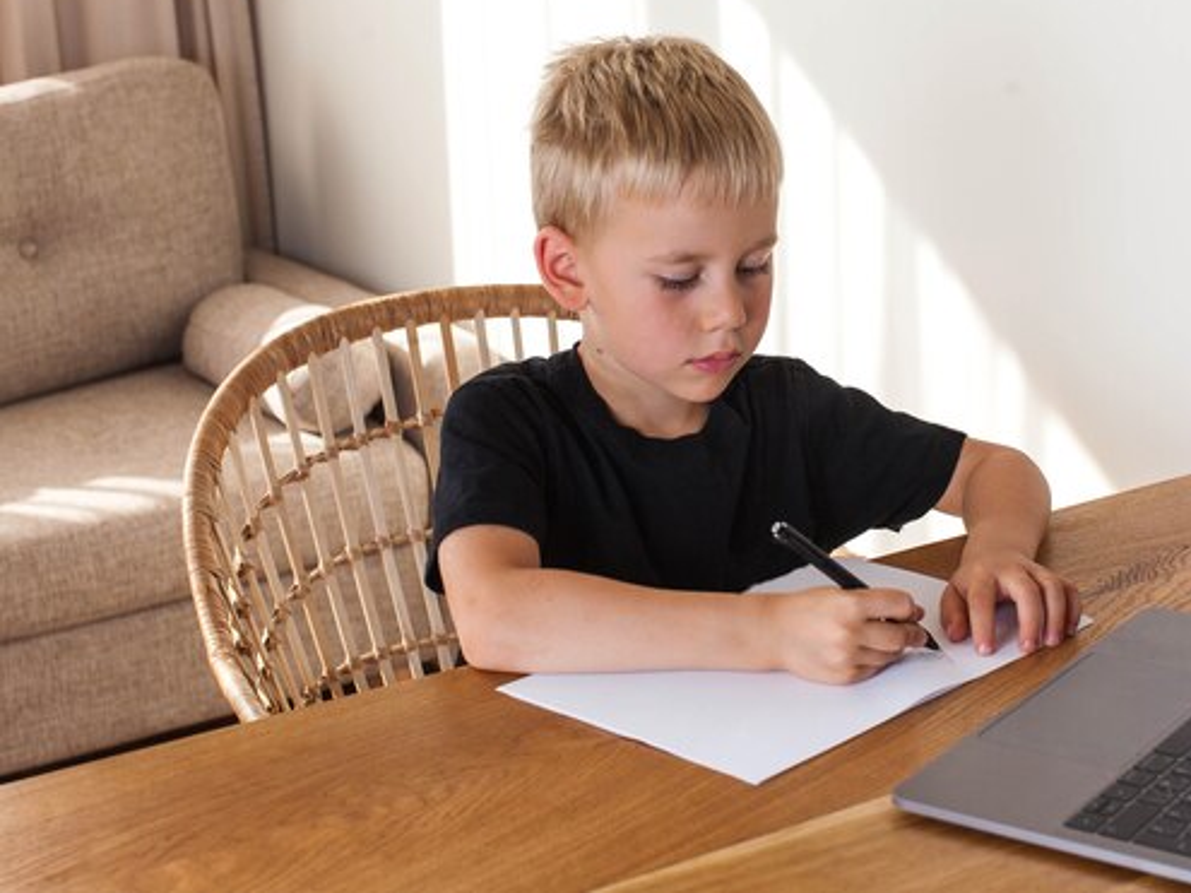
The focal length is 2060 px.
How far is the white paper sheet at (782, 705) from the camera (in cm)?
120.0
